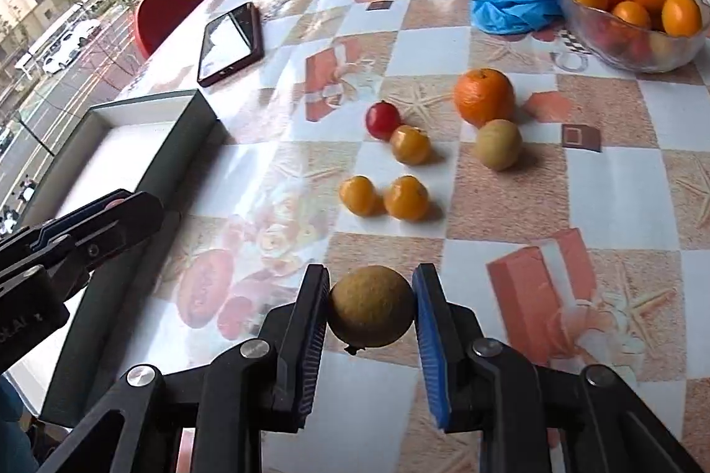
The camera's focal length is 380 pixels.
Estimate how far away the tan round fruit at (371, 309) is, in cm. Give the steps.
Actual span ≈ 2.4 cm
Edge pixels: (366, 266), (376, 348)
Span in the image = √((376 - 366)² + (348 - 266)²) = 83 px
Depth = focal length · actual span / span in the image = 380 · 2.4 / 83 = 11.0 cm
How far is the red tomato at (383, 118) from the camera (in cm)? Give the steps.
Actual span ≈ 2.3 cm
Edge pixels: (370, 134), (394, 105)
Span in the image = √((394 - 370)² + (134 - 105)²) = 38 px
Depth = focal length · actual span / span in the image = 380 · 2.3 / 38 = 23.0 cm
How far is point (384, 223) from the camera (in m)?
0.205
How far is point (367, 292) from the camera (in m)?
0.102
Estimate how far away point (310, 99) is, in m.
0.291
